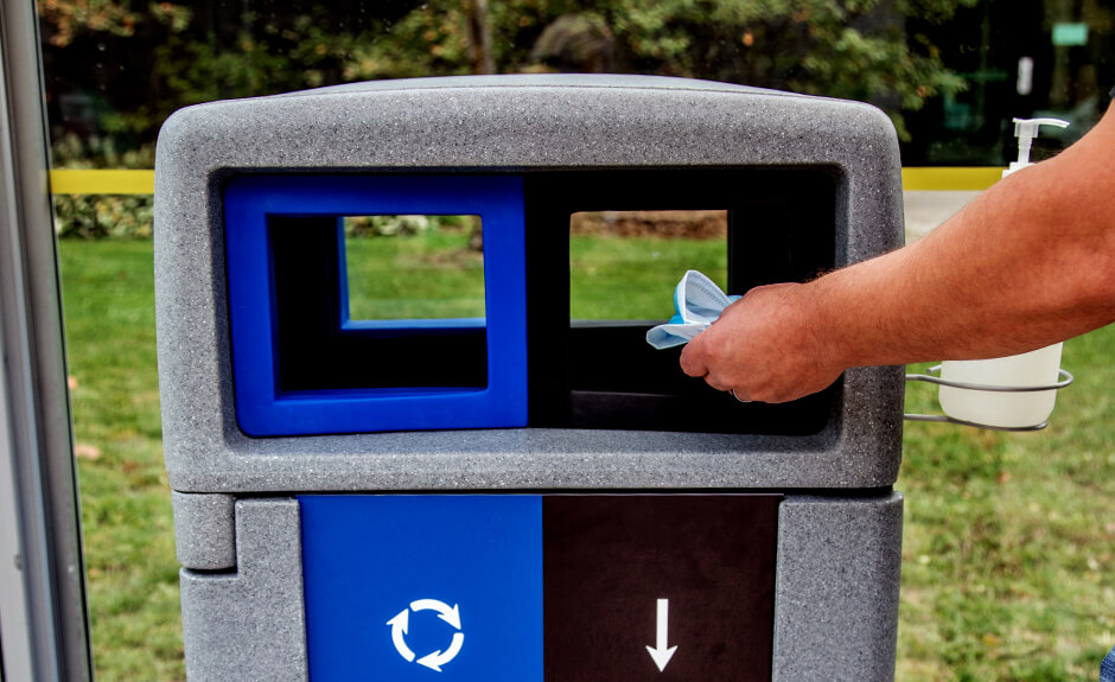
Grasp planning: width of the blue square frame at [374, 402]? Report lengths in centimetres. 22.6
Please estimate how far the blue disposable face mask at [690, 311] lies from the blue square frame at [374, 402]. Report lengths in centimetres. 25.6
